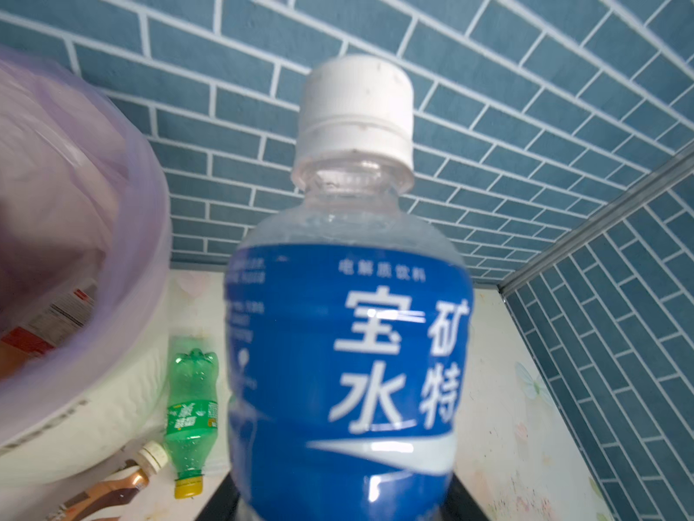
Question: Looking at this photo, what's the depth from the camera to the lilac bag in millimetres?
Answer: 301 mm.

